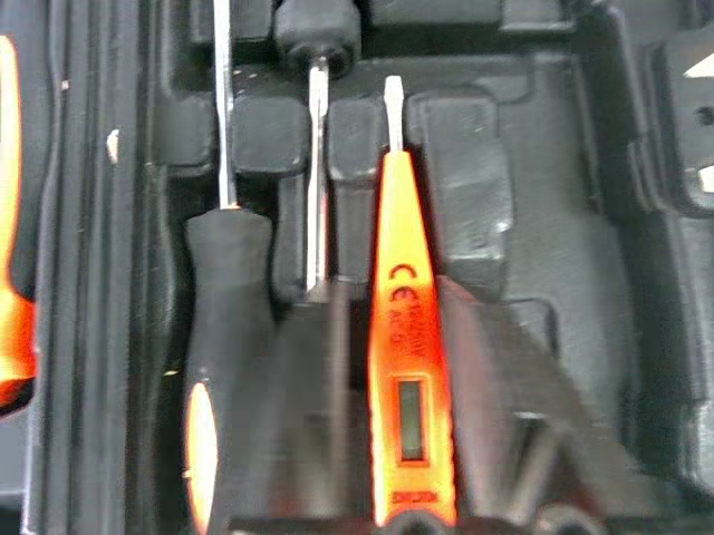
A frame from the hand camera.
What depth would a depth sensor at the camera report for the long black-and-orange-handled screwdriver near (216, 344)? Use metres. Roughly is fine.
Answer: 0.10 meters
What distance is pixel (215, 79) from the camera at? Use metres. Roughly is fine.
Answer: 0.12 meters
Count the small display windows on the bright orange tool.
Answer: one
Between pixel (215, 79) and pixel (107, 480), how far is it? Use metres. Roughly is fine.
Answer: 0.10 meters
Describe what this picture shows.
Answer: A black molded tool case holds screwdrivers and an orange voltage tester with a small display, with blurry gripper fingers in the foreground.
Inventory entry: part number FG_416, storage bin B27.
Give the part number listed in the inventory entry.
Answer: FG_416
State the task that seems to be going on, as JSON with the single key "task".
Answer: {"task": "picking up or placing the orange tester in the tool case"}
